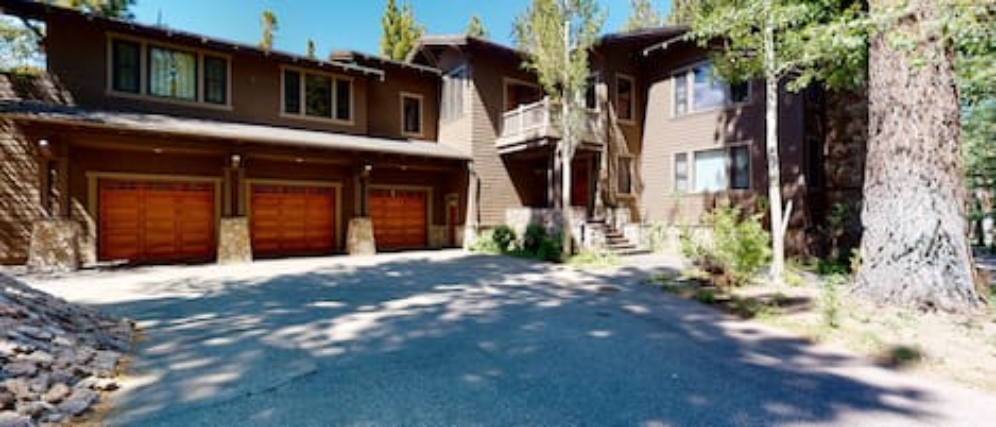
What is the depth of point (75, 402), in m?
3.309
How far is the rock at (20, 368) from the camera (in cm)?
339.5
